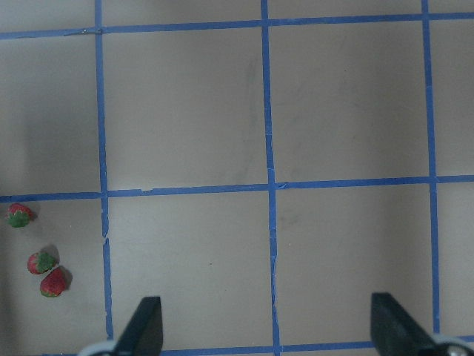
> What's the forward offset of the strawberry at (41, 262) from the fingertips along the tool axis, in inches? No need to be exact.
Measured along the approach axis, the fingertips are short of the strawberry at (41, 262) by 12 in.
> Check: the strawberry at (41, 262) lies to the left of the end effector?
yes
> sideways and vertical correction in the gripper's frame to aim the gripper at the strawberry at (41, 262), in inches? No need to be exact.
In gripper coordinates, pointing the fingers straight at the strawberry at (41, 262) calls for a shift of 11 in left and 4 in down.
